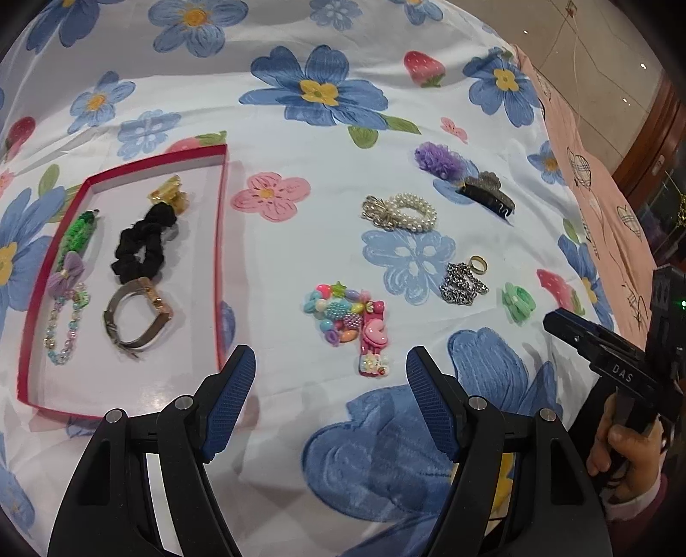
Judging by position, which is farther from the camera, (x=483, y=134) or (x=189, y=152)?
(x=483, y=134)

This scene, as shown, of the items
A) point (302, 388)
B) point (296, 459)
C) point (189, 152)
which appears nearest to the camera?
point (296, 459)

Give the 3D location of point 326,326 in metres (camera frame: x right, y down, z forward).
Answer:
(-0.003, 0.033, 0.195)

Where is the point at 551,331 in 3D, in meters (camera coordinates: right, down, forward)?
(0.193, 0.044, 0.169)

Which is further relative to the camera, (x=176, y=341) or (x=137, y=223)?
(x=137, y=223)

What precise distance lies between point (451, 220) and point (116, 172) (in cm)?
43.2

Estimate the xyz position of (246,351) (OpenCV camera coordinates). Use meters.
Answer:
(-0.035, 0.029, 0.105)

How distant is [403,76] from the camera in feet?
1.48

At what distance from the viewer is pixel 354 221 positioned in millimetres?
262

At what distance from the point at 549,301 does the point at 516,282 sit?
63 mm

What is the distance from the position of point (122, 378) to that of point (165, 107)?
0.41m

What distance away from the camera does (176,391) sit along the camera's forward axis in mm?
148

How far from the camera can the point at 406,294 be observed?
0.23m

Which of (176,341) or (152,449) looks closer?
(152,449)

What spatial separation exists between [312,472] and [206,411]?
0.282 ft

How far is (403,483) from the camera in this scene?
12.8cm

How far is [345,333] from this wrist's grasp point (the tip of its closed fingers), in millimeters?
62

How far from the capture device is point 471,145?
484 mm

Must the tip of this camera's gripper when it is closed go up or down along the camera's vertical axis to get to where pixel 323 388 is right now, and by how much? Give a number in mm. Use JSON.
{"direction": "down", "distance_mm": 36}

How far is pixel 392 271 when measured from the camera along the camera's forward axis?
0.780 feet

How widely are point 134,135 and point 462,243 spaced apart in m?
0.50

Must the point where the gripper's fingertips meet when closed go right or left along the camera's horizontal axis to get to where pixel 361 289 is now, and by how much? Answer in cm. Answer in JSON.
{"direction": "right", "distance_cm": 2.6}

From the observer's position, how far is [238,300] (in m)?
0.20

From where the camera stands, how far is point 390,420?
13.8 cm

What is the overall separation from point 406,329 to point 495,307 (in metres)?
0.12

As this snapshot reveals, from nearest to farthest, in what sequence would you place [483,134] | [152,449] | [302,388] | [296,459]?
[152,449] → [296,459] → [302,388] → [483,134]

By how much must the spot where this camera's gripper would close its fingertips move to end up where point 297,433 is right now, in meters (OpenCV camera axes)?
(-0.018, 0.048, -0.003)
